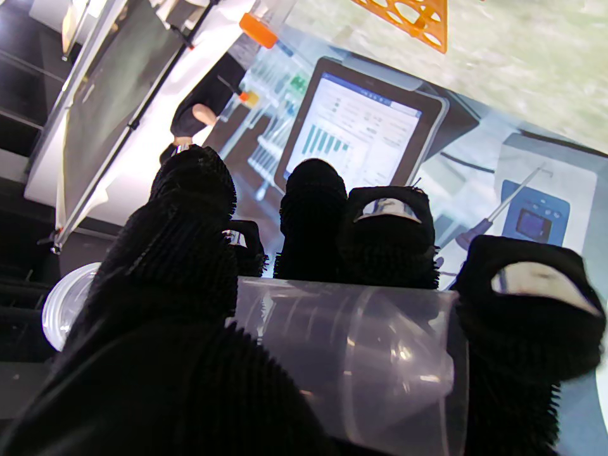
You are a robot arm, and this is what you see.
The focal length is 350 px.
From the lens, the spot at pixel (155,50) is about 5.3 feet away.
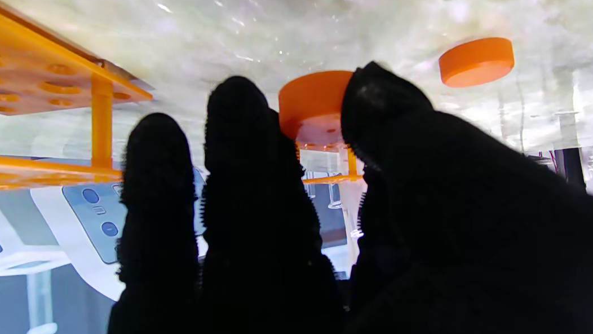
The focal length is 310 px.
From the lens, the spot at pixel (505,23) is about 0.4 feet away.
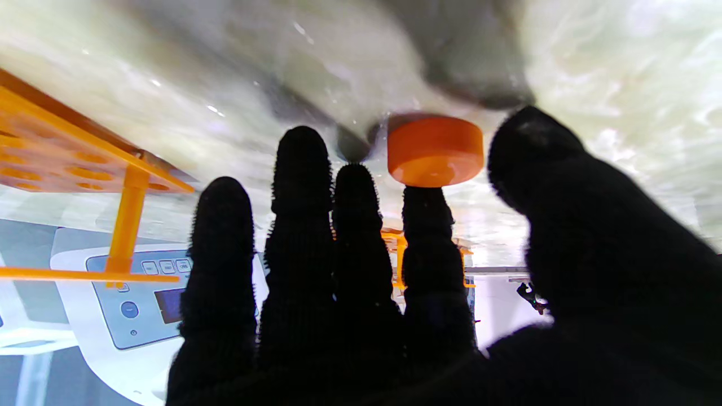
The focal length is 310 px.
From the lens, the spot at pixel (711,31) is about 0.2 feet away.
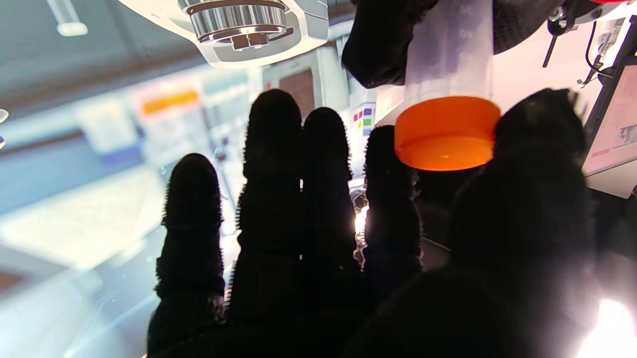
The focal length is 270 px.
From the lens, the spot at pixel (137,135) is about 1.8 feet away.
